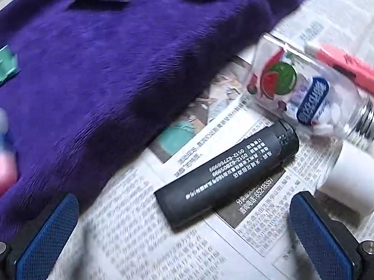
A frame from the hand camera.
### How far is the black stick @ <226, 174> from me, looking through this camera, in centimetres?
Maybe 11.9 centimetres.

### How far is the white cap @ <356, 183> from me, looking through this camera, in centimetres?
Maybe 9.5 centimetres.

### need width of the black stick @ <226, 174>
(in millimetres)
About 23 millimetres.

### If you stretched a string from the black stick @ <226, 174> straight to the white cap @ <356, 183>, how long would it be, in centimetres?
~6.3 centimetres

